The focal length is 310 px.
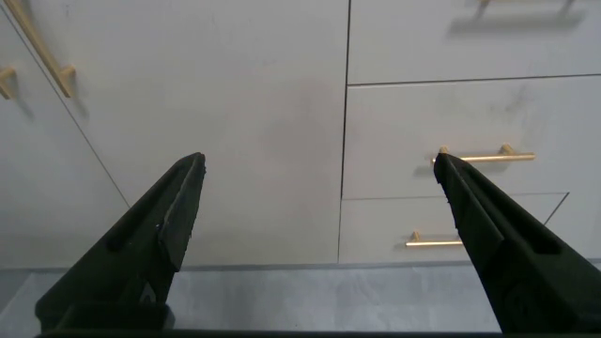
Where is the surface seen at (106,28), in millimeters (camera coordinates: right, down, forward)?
(-212, -154, 334)

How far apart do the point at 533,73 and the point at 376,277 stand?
0.596 meters

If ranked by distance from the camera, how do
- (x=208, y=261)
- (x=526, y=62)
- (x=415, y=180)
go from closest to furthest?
(x=526, y=62)
(x=415, y=180)
(x=208, y=261)

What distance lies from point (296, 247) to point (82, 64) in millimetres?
503

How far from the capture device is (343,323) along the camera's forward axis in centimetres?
73.5

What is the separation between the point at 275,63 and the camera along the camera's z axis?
361 mm

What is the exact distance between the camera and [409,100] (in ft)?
1.299

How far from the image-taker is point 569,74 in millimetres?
369

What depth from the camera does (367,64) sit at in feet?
1.186

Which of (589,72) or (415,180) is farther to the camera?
(415,180)

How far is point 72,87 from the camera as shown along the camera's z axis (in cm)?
39.1

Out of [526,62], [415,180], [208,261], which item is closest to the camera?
[526,62]

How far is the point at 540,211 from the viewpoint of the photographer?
0.558 metres

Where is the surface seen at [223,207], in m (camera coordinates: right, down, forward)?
(-0.142, 0.072, 0.572)

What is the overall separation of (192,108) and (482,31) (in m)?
0.359

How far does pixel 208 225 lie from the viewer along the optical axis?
627 mm

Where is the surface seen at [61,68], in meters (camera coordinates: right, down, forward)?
(-0.291, -0.123, 0.371)

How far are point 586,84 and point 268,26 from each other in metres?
0.396

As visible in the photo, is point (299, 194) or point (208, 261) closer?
point (299, 194)

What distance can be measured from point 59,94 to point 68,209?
0.293m

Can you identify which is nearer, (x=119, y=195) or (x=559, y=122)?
(x=559, y=122)

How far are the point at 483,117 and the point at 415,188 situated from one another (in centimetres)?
15.6

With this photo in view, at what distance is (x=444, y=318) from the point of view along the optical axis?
0.725m
